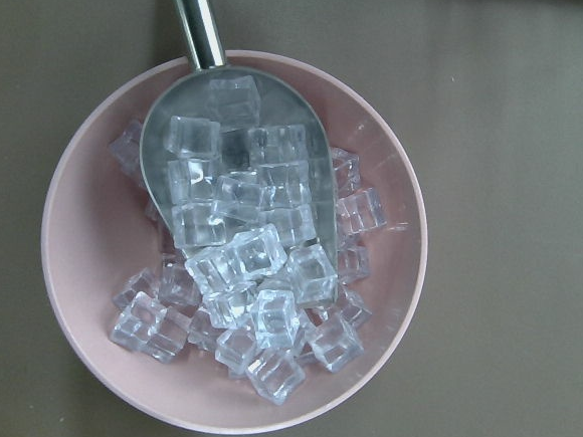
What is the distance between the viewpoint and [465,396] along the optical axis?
35.0 centimetres

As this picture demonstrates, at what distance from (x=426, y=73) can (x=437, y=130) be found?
4.2 cm

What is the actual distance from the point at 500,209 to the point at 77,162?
289 millimetres

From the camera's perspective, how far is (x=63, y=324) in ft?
0.776

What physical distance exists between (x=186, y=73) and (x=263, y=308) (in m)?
0.131

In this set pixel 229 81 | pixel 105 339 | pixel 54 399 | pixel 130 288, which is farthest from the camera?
pixel 54 399

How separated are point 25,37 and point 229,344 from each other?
25.9 cm

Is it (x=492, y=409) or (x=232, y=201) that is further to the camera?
(x=492, y=409)

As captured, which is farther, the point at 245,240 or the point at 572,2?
the point at 572,2

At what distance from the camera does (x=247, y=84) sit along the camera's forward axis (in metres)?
0.240

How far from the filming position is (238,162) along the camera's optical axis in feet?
0.826

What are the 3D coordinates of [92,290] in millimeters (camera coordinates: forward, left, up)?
(265, 114, -42)

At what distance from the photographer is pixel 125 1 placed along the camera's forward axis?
329 millimetres

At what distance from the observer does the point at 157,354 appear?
273mm

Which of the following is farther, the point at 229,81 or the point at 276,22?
the point at 276,22

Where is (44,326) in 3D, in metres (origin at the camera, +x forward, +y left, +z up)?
(0.331, 0.177, -0.078)

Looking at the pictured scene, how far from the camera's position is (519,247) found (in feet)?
1.149

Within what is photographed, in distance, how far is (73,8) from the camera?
12.88 inches

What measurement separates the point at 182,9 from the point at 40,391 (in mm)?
283

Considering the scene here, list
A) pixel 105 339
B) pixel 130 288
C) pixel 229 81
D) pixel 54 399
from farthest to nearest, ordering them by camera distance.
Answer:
pixel 54 399 → pixel 130 288 → pixel 105 339 → pixel 229 81

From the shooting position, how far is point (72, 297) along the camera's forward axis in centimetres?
24.8

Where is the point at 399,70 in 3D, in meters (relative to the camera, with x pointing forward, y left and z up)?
(0.342, -0.079, 0.108)

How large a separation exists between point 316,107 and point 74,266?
0.530ft
